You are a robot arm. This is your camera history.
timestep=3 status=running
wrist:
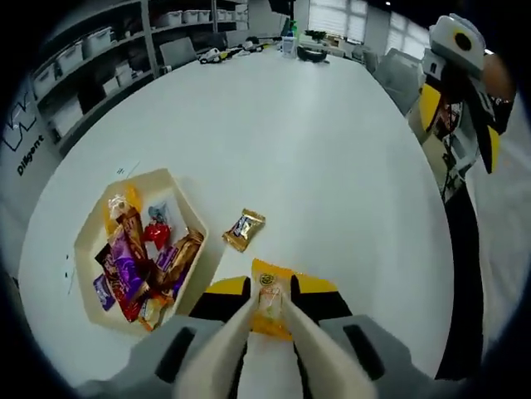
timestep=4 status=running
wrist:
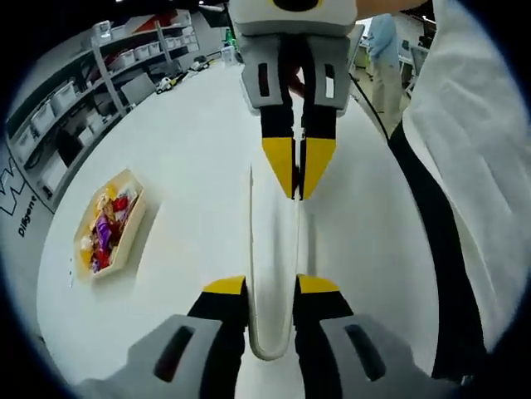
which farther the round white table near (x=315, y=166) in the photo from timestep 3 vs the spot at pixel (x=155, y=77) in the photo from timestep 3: the spot at pixel (x=155, y=77) in the photo from timestep 3
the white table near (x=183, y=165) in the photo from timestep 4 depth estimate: 25.9 cm
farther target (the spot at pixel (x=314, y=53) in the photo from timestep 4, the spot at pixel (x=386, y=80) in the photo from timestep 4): the spot at pixel (x=386, y=80) in the photo from timestep 4
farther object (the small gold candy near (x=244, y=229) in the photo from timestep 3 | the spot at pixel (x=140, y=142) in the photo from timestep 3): the spot at pixel (x=140, y=142) in the photo from timestep 3
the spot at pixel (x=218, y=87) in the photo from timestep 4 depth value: 52.3 cm
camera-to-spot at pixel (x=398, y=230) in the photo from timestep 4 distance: 14.7 cm
